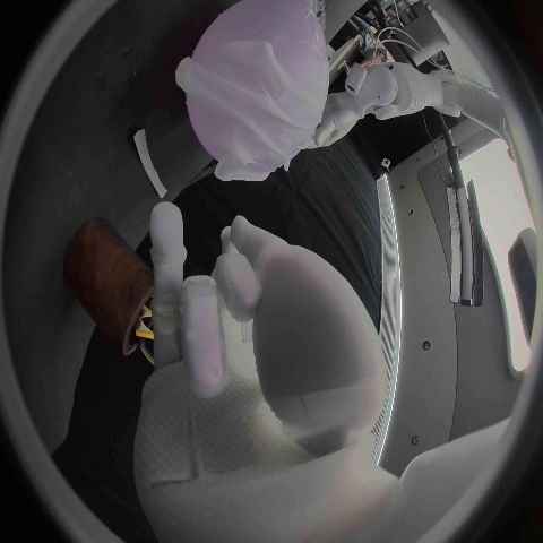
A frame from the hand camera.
Compared with pixel <137, 190>, is pixel <354, 160> closer to the camera?
Answer: no
So how far away from us is pixel <158, 169> in this picture? Use cm. Digits only.
Answer: 18.2
Which sits closer to the camera, pixel <308, 194> or pixel <141, 232>, in this frame?
Answer: pixel <141, 232>
What is the depth value of pixel <277, 210>? Use cm. Digits only.
Answer: 81.5
How far into the scene is pixel <327, 165>, counting from the camera? Use cm. Digits only.
Answer: 120.3
